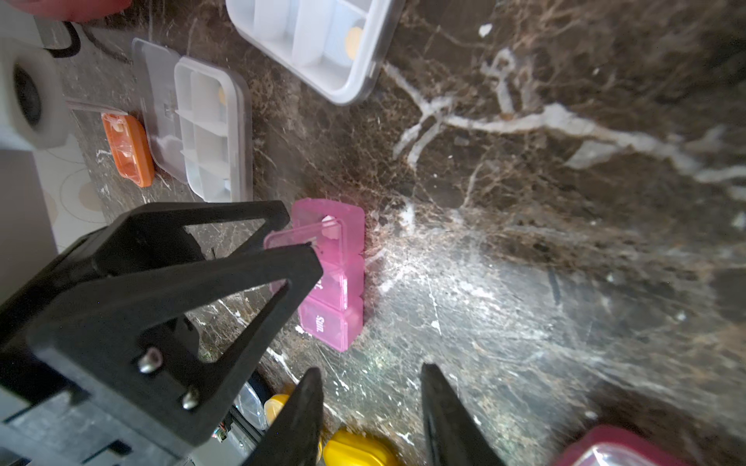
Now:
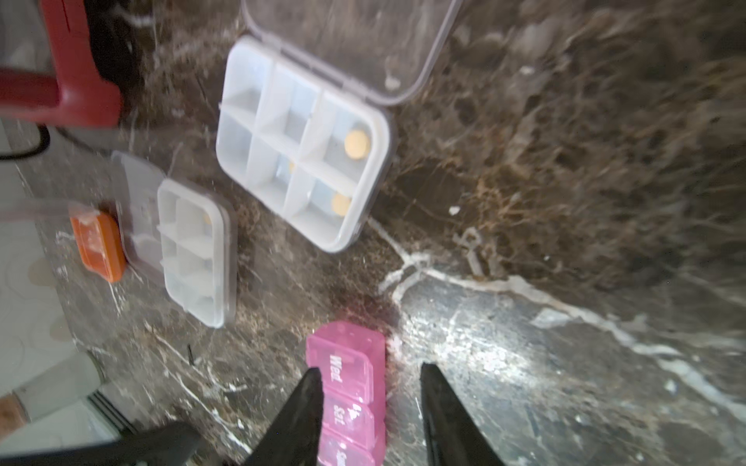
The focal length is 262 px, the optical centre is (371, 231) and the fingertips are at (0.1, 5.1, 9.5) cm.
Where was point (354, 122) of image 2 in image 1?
out of view
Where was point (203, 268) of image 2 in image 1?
[219, 150]
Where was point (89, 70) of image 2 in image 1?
out of view
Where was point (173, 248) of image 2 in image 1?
[191, 136]
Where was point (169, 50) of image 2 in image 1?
out of view
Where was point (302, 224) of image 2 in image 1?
[312, 75]
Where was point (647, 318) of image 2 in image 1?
[724, 131]
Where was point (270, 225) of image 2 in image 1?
[283, 98]
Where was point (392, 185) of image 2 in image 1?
[413, 13]
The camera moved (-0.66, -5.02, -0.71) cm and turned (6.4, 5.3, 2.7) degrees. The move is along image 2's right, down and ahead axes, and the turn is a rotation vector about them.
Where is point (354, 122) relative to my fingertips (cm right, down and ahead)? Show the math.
In image 1: out of view, so can't triangulate
Depth ≈ 11.7 cm
Right of the camera ≈ -0.8 cm
Down from the camera ≈ -4.5 cm
From the fingertips = (right, down, depth) - fingertips = (-0.8, -4.5, 11.7) - (0.1, 5.1, 9.5) = (-0.9, -9.6, 2.2) cm
If I closed now, would that point be between the fingertips? no
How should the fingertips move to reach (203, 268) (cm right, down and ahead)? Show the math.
In image 1: (219, 150)
Lens distortion: small, but non-square pixels can throw off triangulation
Depth ≈ 18.7 cm
Right of the camera ≈ -12.1 cm
Down from the camera ≈ 2.5 cm
From the fingertips = (right, down, depth) - fingertips = (-12.1, 2.5, 18.7) - (0.1, 5.1, 9.5) = (-12.2, -2.6, 9.2) cm
If I closed now, would that point be between the fingertips? no
